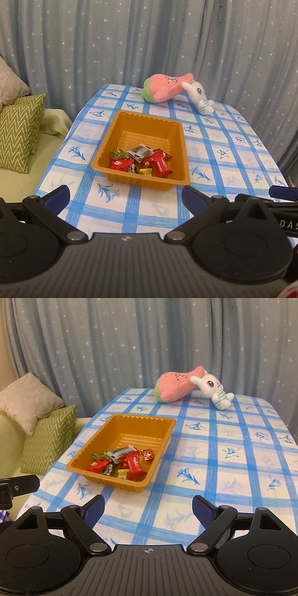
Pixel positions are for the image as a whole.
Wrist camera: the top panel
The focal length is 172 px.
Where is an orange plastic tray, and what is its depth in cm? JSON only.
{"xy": [149, 123], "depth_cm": 54.5}
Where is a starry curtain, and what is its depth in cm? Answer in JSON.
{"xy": [130, 40], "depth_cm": 81.6}
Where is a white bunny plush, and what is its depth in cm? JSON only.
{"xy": [199, 97], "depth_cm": 67.4}
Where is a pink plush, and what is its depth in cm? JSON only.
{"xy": [165, 90], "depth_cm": 69.0}
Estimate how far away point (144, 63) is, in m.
0.897
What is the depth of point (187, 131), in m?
0.605
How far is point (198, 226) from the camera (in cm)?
6.5
